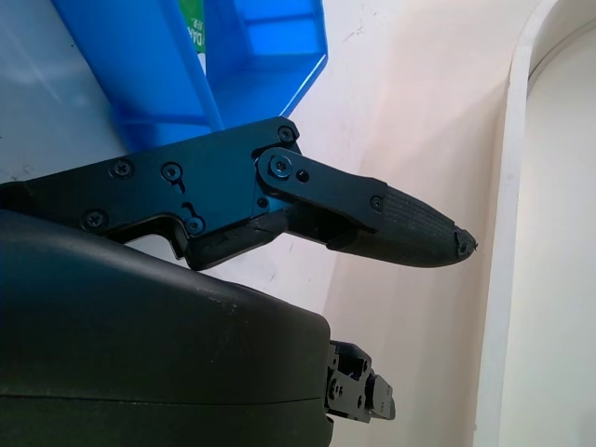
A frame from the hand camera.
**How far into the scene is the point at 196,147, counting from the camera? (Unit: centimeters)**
Roughly 8.0 cm.

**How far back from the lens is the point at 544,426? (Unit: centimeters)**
Looks like 51.8 cm.

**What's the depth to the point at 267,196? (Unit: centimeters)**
Around 8.6 cm.

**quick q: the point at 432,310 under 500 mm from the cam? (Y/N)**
N

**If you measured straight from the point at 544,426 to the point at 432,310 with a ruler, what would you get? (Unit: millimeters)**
About 215 mm.

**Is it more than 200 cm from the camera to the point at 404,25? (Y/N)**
N

